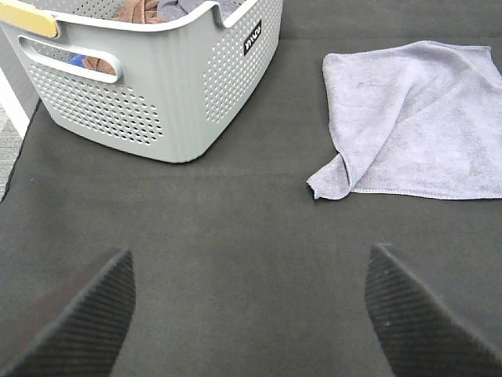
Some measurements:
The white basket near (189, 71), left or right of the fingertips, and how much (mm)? 56 millimetres to the left
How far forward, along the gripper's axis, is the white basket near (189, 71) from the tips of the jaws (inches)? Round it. Roughly 12 inches
